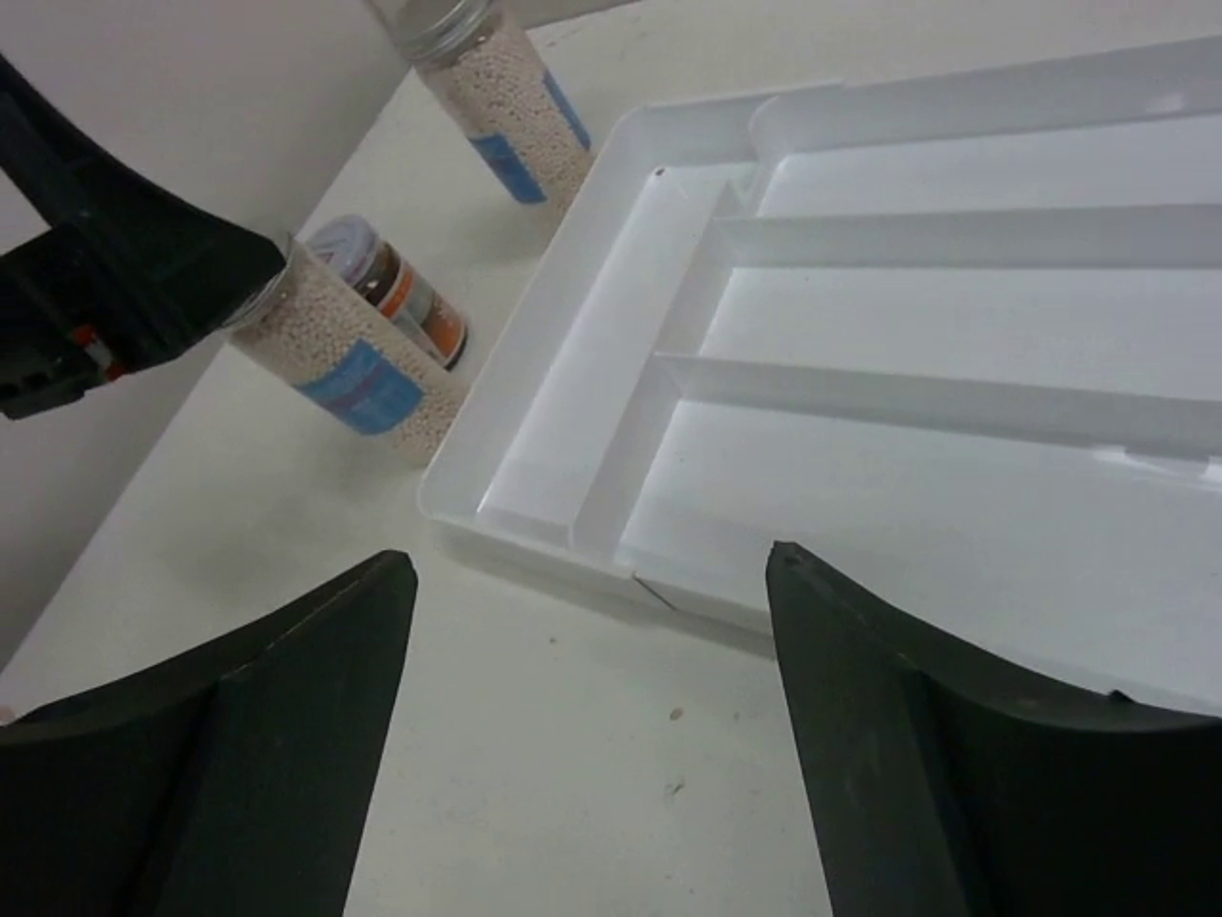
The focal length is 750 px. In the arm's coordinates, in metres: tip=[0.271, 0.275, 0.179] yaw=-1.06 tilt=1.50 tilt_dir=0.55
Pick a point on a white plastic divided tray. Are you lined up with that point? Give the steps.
White plastic divided tray: pixel (898, 325)
Spot straight below the gripper: (816, 746)
Gap right in the image ≈ 0.066 m
Gap up in the image ≈ 0.167 m
Image right, in the arm's axes = (cos(yaw), sin(yaw)) = (cos(-1.06), sin(-1.06)) = (0.489, -0.872)
Image up, in the arm's axes = (-sin(yaw), cos(yaw)) = (0.872, 0.489)
Move = gap right * image right + gap up * image up = 0.066 * (0.489, -0.872) + 0.167 * (0.872, 0.489) = (0.178, 0.024) m
New position = tip + move = (0.271, 0.275) + (0.178, 0.024) = (0.449, 0.299) m
Length of the move = sqrt(0.178^2 + 0.024^2) = 0.180 m
Lined up (within 0.02 m)? 0.180 >= 0.02, so no
